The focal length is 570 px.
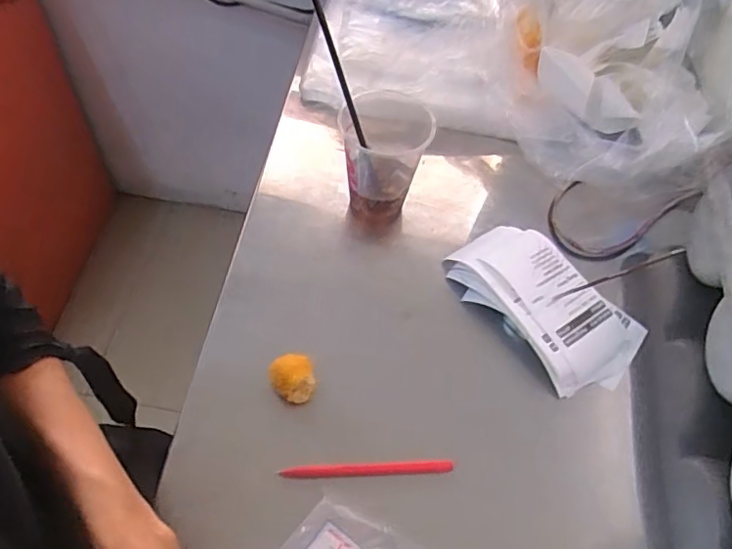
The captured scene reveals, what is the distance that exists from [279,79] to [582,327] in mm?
977

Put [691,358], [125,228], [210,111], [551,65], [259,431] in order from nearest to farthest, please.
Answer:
[259,431] < [691,358] < [551,65] < [210,111] < [125,228]

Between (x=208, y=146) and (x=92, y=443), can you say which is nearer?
(x=92, y=443)

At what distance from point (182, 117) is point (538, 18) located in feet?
3.553

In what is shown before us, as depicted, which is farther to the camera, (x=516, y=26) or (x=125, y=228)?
(x=125, y=228)

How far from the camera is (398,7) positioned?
0.739m

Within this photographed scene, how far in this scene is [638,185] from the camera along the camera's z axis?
1.976 ft

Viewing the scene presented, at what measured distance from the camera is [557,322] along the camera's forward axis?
513 millimetres

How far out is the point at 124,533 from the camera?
303 millimetres

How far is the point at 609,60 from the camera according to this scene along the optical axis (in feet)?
2.161

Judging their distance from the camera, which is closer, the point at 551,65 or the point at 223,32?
the point at 551,65

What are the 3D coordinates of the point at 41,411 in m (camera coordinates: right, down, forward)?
(-0.187, 0.079, 0.330)

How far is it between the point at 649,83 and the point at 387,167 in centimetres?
31.2

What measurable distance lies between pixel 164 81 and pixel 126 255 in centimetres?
59.0

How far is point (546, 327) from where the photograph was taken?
50.8 cm

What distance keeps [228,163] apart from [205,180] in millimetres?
111

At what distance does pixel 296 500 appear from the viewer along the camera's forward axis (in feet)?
1.506

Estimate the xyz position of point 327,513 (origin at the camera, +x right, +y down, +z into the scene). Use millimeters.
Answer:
(-28, 175, 420)

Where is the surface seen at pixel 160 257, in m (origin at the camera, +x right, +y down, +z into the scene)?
(-0.624, -0.052, 1.747)

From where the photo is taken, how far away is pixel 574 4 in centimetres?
61.7

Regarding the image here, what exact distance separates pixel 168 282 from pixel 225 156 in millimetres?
450

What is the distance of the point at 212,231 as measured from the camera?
1736 mm

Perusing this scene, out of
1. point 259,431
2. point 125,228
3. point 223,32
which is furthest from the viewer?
point 125,228
